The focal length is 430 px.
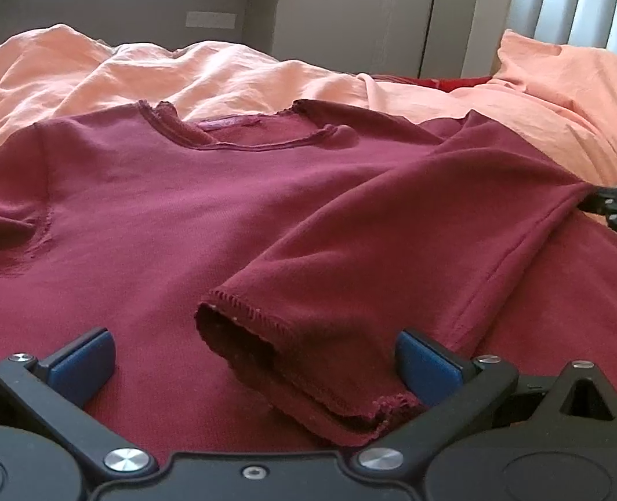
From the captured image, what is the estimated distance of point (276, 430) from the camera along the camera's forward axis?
129 millimetres

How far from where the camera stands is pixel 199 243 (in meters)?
0.212

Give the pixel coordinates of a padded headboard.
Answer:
(616, 6)

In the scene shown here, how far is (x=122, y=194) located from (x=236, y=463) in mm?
239

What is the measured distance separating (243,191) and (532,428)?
221 millimetres

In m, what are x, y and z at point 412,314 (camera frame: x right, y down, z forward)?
(0.043, 0.026, 0.175)

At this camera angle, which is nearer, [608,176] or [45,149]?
[45,149]

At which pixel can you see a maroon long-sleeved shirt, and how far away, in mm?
(192,226), 227 mm

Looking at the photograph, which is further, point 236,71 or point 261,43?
point 261,43

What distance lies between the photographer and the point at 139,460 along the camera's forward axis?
0.061m

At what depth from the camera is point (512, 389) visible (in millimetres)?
89

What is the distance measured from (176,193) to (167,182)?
0.020 meters

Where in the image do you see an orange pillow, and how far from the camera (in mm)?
(598, 92), 628 mm

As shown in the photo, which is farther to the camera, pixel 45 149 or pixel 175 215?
pixel 45 149

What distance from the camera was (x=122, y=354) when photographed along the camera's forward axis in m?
0.153

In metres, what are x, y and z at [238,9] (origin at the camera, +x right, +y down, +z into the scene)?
(-0.326, -1.215, 1.922)

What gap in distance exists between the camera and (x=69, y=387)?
103mm

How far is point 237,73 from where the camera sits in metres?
0.510

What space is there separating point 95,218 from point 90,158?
3.42 inches

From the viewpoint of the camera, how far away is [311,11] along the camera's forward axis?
1.581 meters
